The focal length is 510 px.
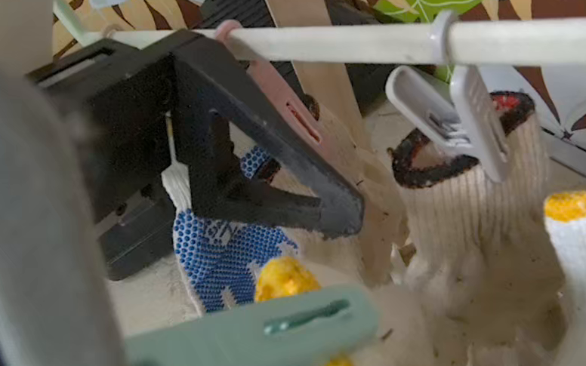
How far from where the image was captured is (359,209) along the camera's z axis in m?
0.163

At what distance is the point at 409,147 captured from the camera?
191mm

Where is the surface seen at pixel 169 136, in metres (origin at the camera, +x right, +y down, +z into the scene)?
(-0.047, -0.017, 0.200)

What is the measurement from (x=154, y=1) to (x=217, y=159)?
0.574 metres

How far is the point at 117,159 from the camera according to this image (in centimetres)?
17.2

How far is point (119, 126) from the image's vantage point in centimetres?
16.4

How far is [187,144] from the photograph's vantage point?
0.621ft

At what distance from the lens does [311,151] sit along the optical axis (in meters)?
0.165

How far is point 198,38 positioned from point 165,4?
0.571m

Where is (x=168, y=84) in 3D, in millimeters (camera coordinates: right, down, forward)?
(-42, -31, 175)

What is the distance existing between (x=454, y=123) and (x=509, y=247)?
2.16 inches

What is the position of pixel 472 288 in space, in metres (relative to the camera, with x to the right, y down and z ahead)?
(0.072, 0.039, 0.199)

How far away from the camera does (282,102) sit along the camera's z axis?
0.211 meters

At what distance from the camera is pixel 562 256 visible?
160 millimetres

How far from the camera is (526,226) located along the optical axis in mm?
190
